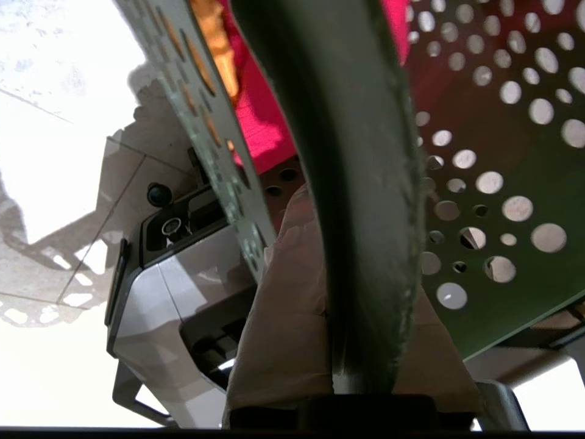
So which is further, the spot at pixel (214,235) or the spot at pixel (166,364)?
the spot at pixel (166,364)
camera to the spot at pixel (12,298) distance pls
673 mm
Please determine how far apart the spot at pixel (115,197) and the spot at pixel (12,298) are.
282 mm
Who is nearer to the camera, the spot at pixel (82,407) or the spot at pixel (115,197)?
the spot at pixel (115,197)
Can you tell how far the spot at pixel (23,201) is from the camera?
581 mm
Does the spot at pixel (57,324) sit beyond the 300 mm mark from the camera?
yes
